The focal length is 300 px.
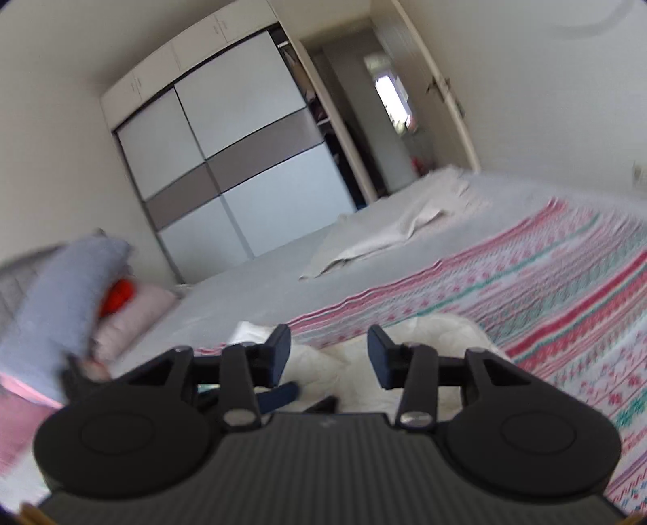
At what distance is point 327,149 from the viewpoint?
2.02m

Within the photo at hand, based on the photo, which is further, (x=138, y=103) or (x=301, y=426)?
(x=138, y=103)

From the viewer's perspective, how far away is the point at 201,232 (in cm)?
226.6

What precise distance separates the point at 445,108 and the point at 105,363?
236.0 cm

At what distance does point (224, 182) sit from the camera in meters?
2.12

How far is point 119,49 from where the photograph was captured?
1.65 metres

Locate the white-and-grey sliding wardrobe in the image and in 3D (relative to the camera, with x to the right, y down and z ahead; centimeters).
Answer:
[226,161], at (-74.8, -73.5, 207.0)

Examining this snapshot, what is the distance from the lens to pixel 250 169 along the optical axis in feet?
6.82

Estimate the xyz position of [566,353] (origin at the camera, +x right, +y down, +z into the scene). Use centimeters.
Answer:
(23.7, 9.3, 21.6)

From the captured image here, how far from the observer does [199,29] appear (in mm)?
1717

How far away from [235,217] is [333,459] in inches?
90.37

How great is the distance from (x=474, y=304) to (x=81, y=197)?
233.9 cm

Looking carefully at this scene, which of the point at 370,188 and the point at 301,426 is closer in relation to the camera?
the point at 301,426

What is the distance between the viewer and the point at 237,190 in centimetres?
213.4

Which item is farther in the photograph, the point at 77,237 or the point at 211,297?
the point at 77,237

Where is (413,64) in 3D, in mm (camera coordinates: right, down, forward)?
(655, -1481, 1843)

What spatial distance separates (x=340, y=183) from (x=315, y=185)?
178 mm

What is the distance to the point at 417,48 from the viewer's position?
162.4 centimetres
